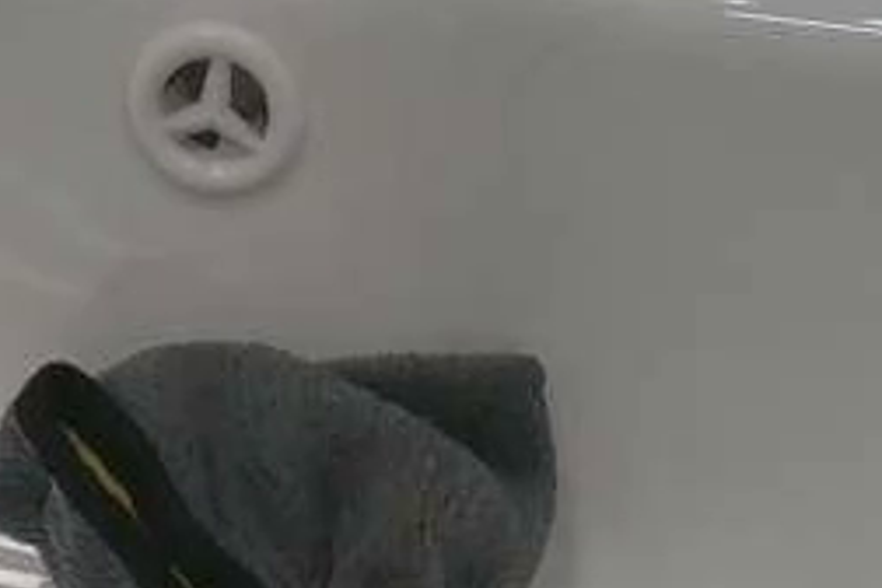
The estimated width of the drain is 29 mm.
The photo places the drain at a depth of 223 mm.
